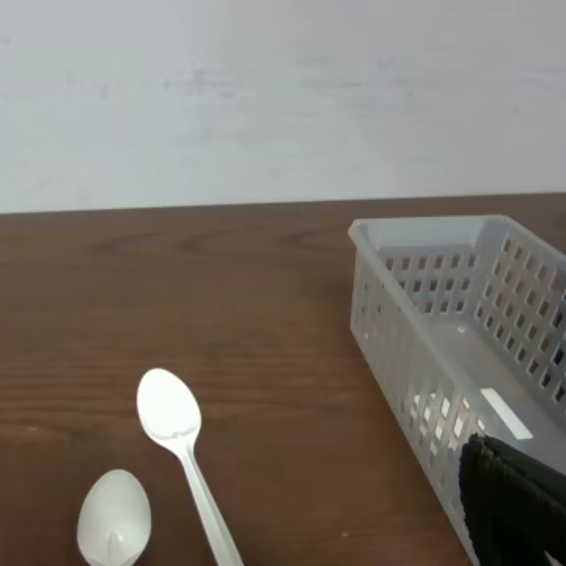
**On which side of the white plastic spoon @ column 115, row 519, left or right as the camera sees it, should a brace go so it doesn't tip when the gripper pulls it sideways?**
right

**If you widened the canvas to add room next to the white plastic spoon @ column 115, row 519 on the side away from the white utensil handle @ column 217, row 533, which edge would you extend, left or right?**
left

